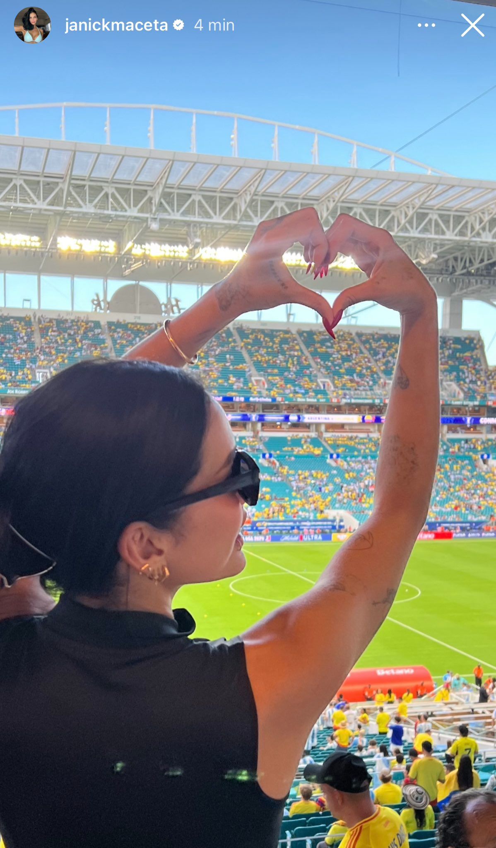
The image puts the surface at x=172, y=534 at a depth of two hundred eighty-eight centimetres.
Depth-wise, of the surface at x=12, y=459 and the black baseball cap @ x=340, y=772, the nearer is the surface at x=12, y=459.
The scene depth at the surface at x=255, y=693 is two hundred eighty centimetres.
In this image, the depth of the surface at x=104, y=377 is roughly two hundred eighty-eight centimetres.
